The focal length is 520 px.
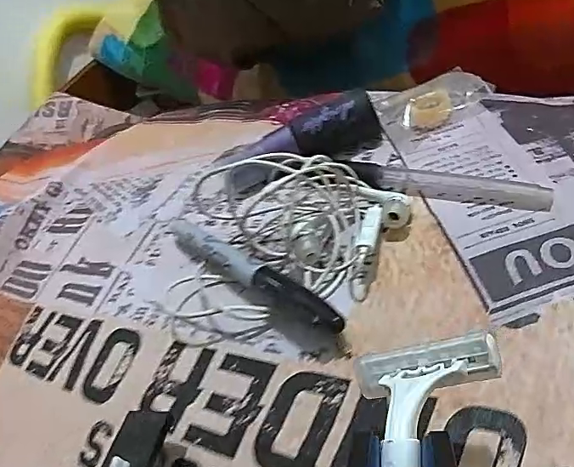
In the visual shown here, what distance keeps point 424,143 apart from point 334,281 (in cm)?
9.2

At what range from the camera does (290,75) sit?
45.2 centimetres

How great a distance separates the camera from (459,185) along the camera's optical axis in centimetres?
22.1

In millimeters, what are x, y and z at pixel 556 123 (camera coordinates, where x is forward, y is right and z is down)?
(229, 128, -58)

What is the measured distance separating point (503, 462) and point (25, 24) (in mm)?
1376

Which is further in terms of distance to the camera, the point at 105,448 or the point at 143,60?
the point at 143,60

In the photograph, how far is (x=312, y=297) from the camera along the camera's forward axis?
19.1 cm

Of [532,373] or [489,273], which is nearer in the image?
[532,373]

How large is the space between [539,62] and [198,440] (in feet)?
0.989

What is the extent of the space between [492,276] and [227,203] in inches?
6.03

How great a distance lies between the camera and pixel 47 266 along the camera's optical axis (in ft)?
1.134

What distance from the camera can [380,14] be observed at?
36.3 centimetres

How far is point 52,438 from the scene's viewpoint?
22.3cm

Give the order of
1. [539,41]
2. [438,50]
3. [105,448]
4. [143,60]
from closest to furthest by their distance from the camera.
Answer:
[105,448] → [539,41] → [438,50] → [143,60]

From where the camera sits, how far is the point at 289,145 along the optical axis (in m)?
0.268

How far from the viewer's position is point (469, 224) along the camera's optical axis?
0.204 m

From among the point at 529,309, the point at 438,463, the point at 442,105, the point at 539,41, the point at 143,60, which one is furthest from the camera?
the point at 143,60

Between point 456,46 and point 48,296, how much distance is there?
1.054ft

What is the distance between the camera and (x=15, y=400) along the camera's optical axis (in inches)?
10.14

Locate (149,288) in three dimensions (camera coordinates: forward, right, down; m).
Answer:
(0.264, -0.072, 0.026)

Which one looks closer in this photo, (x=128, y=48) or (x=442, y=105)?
(x=442, y=105)

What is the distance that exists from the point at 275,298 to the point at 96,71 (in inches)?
25.15

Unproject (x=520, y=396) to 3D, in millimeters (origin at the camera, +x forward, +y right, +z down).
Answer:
(146, 72, 50)
